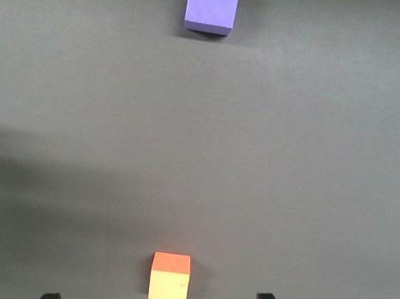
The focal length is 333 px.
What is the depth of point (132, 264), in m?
0.571
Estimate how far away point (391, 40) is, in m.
0.454
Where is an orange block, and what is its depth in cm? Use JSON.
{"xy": [169, 279], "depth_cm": 51.0}
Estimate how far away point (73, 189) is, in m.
0.539
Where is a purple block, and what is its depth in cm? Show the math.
Position in the image: (212, 5)
Endpoints: (187, 1), (236, 10)
Size in pixels = √((236 - 187)² + (10 - 1)²) = 50 px
True size ≈ 6.2 cm
Depth = focal length · true size / size in pixels = 333 · 6.2 / 50 = 41.3 cm
